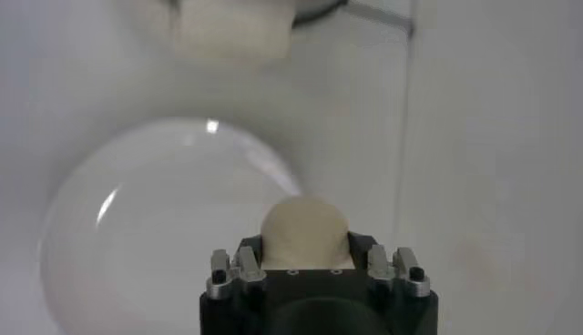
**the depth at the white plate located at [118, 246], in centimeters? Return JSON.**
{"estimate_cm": 35.4}

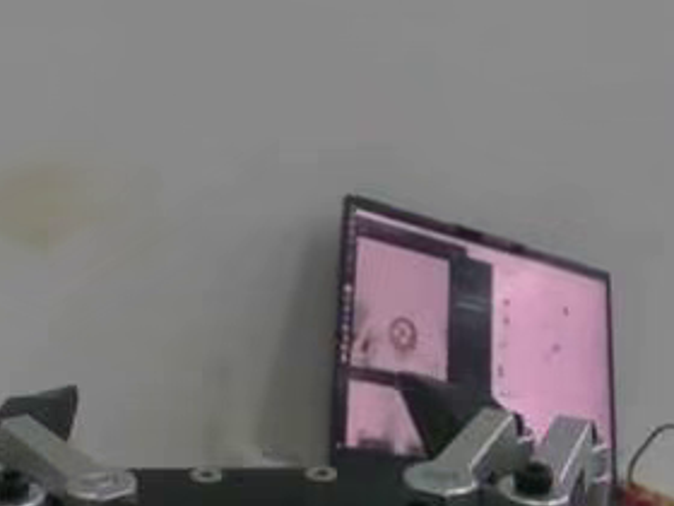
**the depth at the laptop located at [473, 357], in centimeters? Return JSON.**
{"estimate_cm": 78.9}

